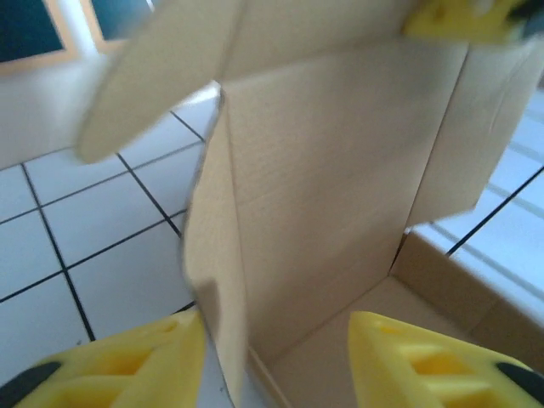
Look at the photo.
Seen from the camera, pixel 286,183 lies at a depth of 0.136 m.
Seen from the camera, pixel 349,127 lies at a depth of 0.138 m.
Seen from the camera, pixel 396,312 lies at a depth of 0.261 m.
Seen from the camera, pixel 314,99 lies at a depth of 0.117 m.
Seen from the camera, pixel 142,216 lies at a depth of 0.341 m.
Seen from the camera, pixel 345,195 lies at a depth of 0.170 m.
